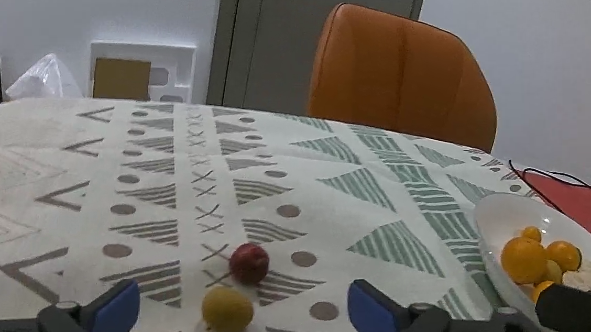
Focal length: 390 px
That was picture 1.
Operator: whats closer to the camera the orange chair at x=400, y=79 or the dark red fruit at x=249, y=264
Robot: The dark red fruit.
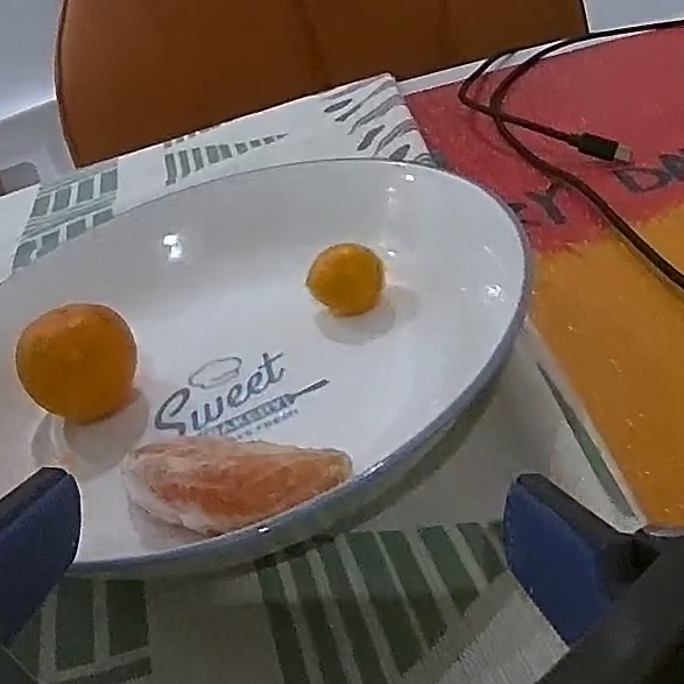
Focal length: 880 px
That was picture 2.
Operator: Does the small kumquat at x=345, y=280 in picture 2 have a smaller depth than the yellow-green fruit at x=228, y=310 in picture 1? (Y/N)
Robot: N.
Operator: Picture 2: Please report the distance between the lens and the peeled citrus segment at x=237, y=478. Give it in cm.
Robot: 21.4 cm.
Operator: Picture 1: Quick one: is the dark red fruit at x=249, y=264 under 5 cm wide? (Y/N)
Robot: Y.
